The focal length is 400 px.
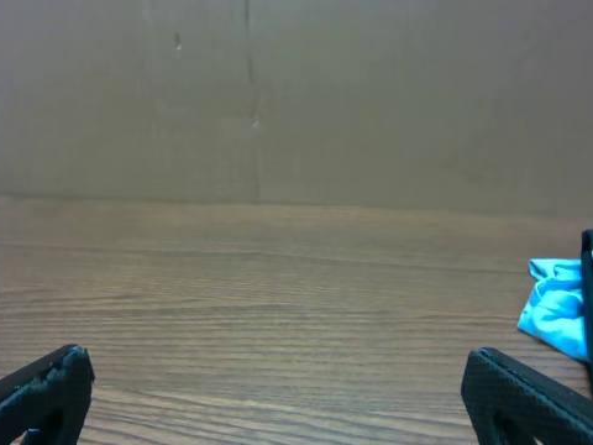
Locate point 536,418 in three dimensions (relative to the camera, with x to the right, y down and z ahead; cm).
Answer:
(4.2, 3.4, 7.2)

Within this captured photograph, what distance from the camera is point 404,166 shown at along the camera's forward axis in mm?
598

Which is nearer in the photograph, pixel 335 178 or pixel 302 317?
pixel 302 317

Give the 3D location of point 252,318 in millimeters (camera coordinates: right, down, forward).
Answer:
(-44, 95, 396)

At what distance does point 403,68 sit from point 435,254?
249mm

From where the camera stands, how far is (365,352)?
35.4cm

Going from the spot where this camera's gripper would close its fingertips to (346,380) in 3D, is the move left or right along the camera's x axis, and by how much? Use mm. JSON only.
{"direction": "right", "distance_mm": 45}

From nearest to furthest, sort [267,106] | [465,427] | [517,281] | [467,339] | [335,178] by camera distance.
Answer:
[465,427] < [467,339] < [517,281] < [267,106] < [335,178]

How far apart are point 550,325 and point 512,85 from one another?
0.33 metres

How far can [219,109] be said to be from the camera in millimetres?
587

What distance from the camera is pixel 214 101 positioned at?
1.911 feet

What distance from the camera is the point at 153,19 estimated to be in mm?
539

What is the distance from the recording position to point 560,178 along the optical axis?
58.4cm

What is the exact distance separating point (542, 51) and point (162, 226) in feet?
1.82

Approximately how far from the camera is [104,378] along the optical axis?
324 millimetres

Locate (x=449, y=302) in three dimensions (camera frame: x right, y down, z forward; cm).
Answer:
(15.7, 8.2, 42.1)

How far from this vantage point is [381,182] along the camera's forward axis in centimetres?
61.3

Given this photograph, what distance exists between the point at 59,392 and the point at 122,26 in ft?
1.95

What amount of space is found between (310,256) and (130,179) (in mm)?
347

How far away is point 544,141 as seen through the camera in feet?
1.85

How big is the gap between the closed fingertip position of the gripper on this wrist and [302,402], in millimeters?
237

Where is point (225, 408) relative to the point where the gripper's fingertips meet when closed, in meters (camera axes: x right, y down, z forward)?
(-0.049, 0.106, 0.206)

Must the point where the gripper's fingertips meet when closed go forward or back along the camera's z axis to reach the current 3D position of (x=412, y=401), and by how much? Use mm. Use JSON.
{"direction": "forward", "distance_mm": 215}

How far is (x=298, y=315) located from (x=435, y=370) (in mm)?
132

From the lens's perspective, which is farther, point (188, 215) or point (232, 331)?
point (188, 215)

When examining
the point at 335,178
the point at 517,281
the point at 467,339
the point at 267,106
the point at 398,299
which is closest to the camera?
the point at 467,339
